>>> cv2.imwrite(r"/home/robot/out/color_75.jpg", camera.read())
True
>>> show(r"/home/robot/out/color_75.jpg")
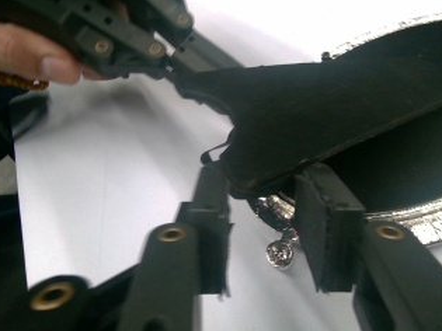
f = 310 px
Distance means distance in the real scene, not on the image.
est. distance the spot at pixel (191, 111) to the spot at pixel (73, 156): 9.4 cm
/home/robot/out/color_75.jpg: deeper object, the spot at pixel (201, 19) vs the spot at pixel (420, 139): the spot at pixel (201, 19)
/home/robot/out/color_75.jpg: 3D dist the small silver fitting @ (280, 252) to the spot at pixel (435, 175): 7.0 cm
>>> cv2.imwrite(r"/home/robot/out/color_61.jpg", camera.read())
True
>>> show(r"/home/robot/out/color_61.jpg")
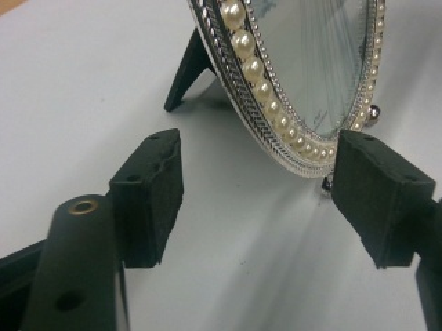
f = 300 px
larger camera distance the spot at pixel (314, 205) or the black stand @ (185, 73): the black stand @ (185, 73)
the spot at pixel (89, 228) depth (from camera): 6.9 cm
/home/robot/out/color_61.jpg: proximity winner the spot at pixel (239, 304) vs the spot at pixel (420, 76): the spot at pixel (239, 304)
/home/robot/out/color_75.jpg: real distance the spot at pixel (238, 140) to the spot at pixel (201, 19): 21.7 cm
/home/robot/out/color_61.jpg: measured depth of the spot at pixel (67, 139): 19.6 cm
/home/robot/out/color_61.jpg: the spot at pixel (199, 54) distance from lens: 17.1 cm
